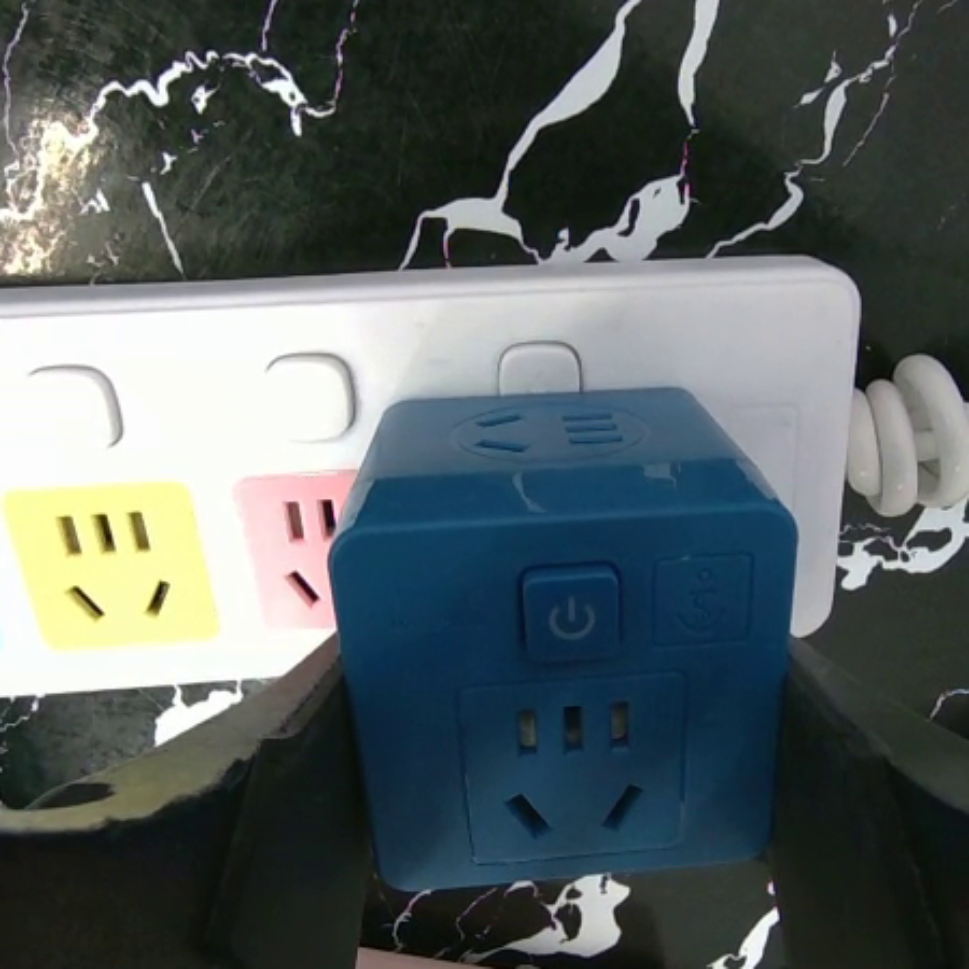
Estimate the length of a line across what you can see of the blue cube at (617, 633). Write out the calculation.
Actual span ≈ 5.7 cm
Opposite edges: (343, 648), (786, 625)
Apparent span = √((786 − 343)² + (648 − 625)²) = 444 px
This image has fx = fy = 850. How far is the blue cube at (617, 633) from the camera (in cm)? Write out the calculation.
Distance = focal length × actual span / apparent span = 850 × 5.7 / 444 = 10.9 cm
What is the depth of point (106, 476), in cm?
15.3
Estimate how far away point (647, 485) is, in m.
0.109
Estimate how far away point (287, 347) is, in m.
0.148
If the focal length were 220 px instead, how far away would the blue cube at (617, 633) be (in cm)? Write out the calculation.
Distance = focal length × actual span / apparent span = 220 × 5.7 / 444 = 2.8 cm
